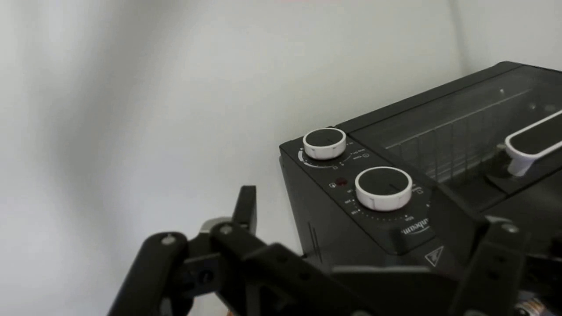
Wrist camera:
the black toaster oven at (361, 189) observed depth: 23.9 centimeters
